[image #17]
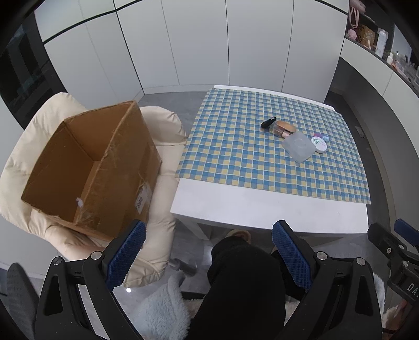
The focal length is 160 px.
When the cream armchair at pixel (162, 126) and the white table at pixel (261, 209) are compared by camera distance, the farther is the cream armchair.
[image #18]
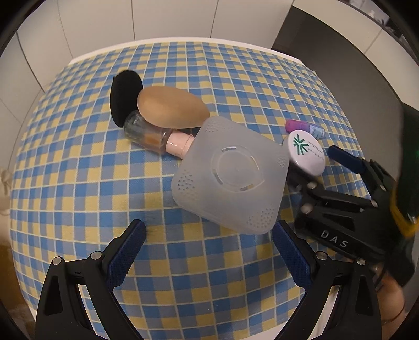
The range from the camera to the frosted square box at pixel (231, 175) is 11.3 centimeters.
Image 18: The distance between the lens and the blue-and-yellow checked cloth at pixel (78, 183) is 11.2 centimeters.
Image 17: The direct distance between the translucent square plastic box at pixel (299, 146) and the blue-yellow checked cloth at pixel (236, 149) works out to 17.5 centimeters.
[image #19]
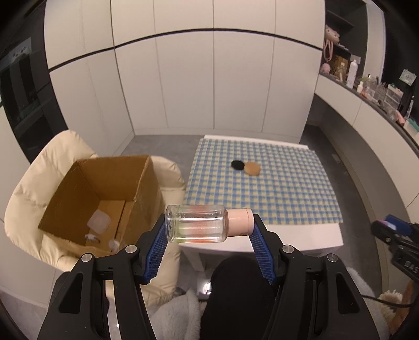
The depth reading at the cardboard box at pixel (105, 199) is 54.0 centimeters.
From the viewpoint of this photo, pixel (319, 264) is 6.1 centimeters away.
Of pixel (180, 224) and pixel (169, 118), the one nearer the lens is pixel (180, 224).
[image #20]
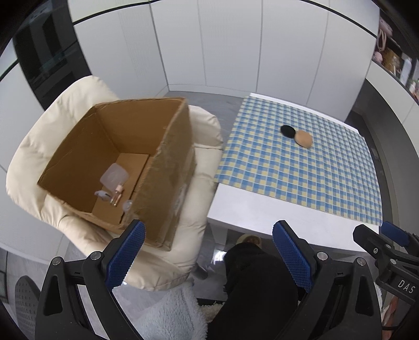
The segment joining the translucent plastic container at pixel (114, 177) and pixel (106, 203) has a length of 8.1 centimeters.
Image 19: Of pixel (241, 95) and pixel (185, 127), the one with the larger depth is pixel (185, 127).
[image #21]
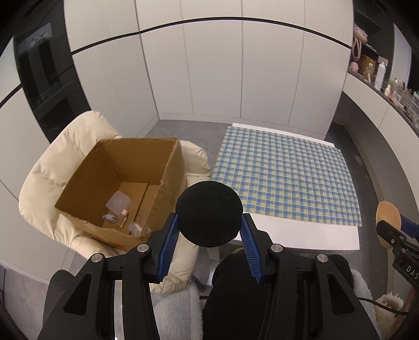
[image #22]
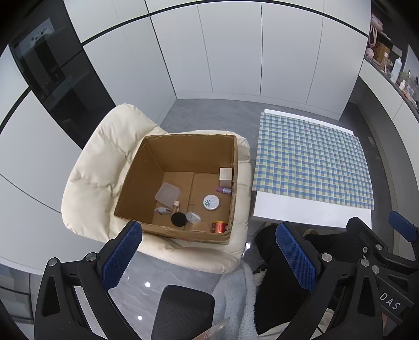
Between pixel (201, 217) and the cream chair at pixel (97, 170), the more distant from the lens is pixel (201, 217).
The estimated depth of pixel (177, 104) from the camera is 156.1 centimeters.
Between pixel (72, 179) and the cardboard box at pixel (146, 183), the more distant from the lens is the cardboard box at pixel (146, 183).
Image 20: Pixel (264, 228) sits 32.3 centimeters from the camera.
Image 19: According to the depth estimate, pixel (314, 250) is 37.8 centimeters from the camera.
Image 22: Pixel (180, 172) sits 64.3 centimeters from the camera.
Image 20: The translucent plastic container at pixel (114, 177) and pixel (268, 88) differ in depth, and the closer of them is the translucent plastic container at pixel (114, 177).
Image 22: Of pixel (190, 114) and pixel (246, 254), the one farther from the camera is pixel (190, 114).
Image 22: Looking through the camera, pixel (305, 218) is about 45.7 centimeters away.
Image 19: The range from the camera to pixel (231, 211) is 10.7 centimeters.
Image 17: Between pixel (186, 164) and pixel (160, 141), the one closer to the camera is pixel (186, 164).
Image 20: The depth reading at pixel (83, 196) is 36.1 centimeters.
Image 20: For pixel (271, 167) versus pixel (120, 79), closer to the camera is pixel (271, 167).
